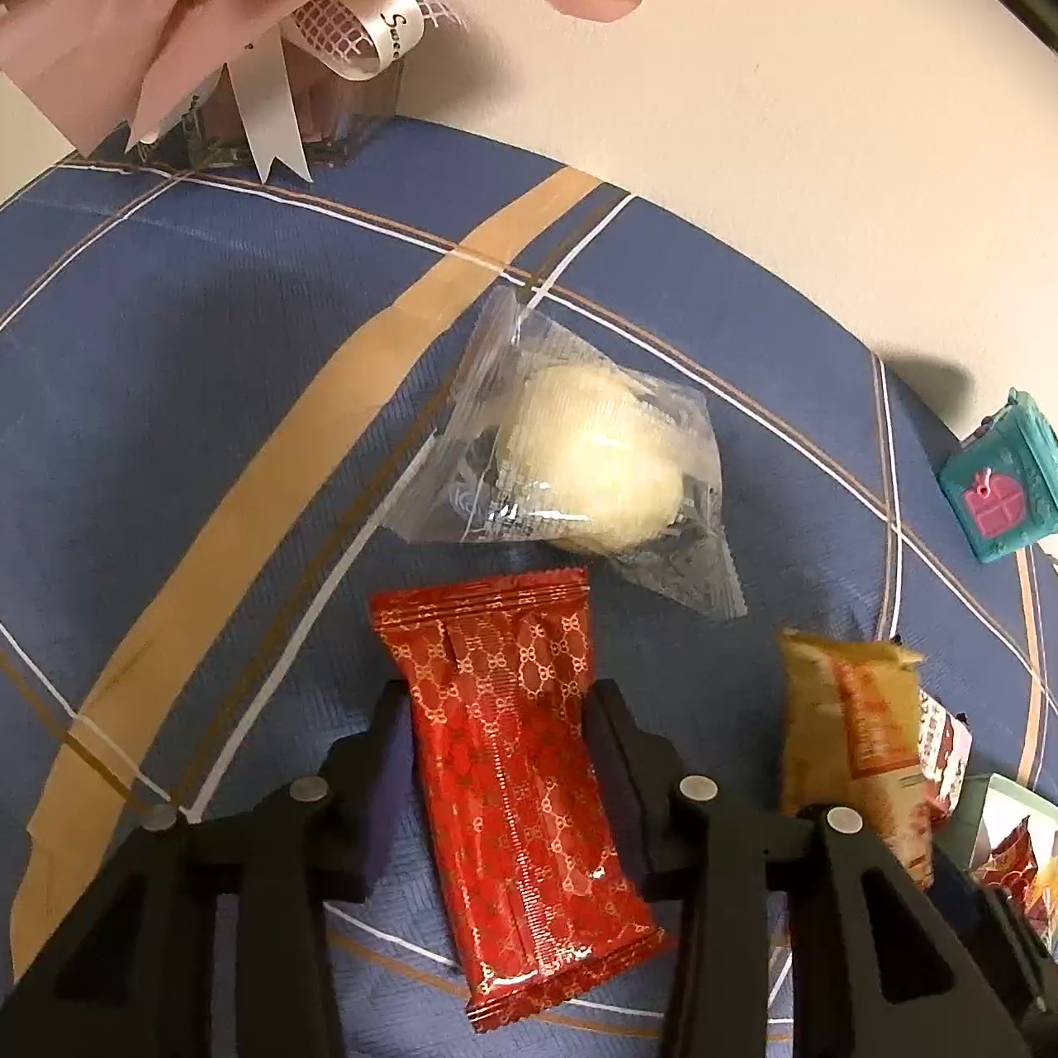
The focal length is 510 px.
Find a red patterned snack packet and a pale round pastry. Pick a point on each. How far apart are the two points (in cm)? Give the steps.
Red patterned snack packet: at (547, 915), depth ≈ 9.8 cm
Pale round pastry: at (588, 457), depth ≈ 11.9 cm
Difference in the image plane ≈ 10.9 cm
Depth difference = 11.9 − 9.8 = 2.1 cm
Straight-line distance = √(difference in the image plane² + depth difference²) = √(10.9² + 2.1²) = 11.1 cm
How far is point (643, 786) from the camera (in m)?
0.077
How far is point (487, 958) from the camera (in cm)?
9.2
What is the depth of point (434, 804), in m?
0.107
